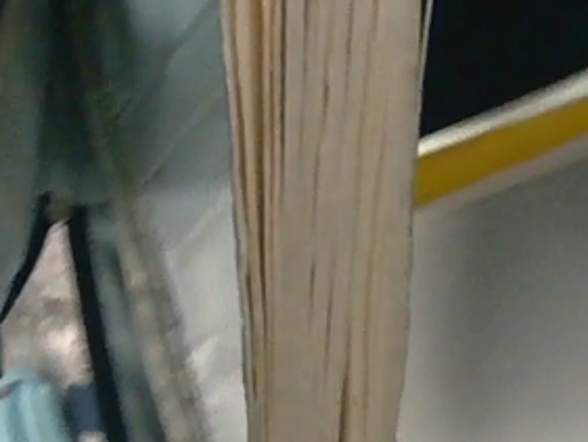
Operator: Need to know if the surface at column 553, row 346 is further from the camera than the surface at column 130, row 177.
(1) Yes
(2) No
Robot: 2
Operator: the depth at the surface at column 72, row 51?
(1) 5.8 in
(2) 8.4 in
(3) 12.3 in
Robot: 3
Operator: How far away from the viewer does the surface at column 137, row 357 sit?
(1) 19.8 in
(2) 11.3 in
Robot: 2
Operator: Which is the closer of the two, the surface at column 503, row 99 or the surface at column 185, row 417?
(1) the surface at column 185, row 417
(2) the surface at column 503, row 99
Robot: 2
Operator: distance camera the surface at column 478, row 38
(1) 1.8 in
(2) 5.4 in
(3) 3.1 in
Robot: 2
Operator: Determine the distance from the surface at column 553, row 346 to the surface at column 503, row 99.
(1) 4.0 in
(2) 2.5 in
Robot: 2
